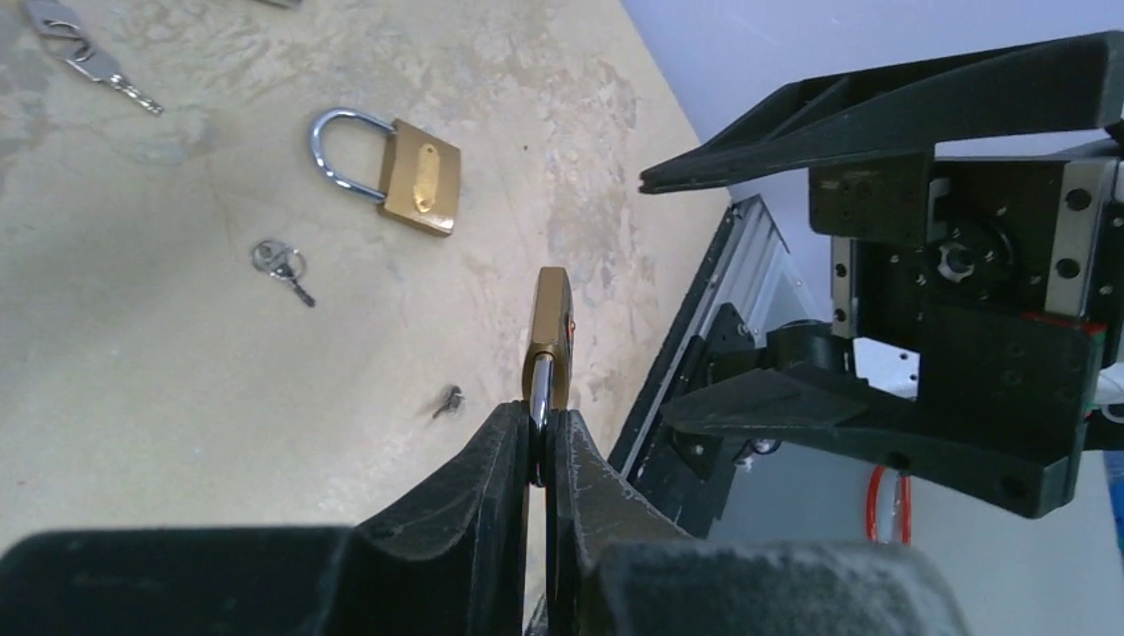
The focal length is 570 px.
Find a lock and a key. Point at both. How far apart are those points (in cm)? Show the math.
Lock: at (415, 198), depth ~ 37.0 cm
Key: at (84, 56), depth ~ 26.7 cm
Gap across the image ~ 13.7 cm
Depth gap = 37.0 - 26.7 = 10.3 cm
Distance = sqrt(gap across the image**2 + depth gap**2) = sqrt(13.7**2 + 10.3**2) = 17.1 cm
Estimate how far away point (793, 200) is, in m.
0.755
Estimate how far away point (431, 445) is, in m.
0.365
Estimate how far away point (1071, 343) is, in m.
0.167
